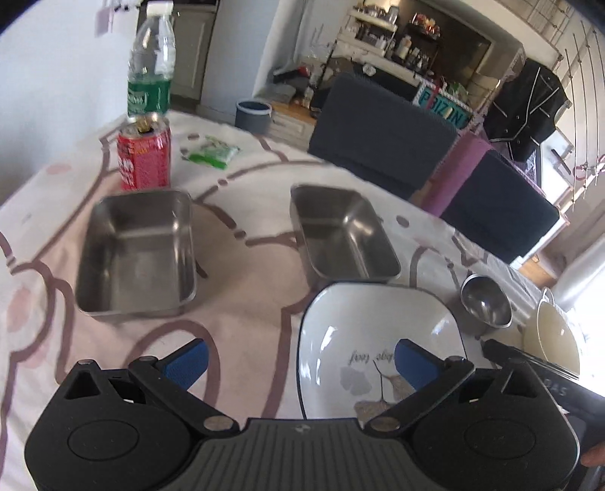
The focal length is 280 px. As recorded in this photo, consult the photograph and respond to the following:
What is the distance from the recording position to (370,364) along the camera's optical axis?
0.267 meters

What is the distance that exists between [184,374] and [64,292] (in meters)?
0.209

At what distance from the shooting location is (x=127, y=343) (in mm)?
206

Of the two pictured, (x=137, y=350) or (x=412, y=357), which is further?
(x=137, y=350)

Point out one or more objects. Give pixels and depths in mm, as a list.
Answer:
- worktop (245, 287): 276 mm
- white square plate (378, 347): 281 mm

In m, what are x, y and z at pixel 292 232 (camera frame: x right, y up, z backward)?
(-0.010, 0.052, -0.337)

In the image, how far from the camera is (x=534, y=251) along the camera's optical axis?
71.92 inches

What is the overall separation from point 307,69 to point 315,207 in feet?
6.848

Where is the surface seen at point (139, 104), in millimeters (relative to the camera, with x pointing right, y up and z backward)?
(-212, 225, -274)

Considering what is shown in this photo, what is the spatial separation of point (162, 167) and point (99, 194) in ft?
0.331

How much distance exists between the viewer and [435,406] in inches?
2.58

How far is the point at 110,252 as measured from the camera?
0.790 ft

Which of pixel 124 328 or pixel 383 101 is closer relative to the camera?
pixel 124 328

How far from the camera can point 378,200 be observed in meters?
0.435

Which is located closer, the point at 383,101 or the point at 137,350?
the point at 137,350

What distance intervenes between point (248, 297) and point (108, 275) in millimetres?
144

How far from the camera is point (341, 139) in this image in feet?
2.473

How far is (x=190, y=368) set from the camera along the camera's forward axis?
114 mm
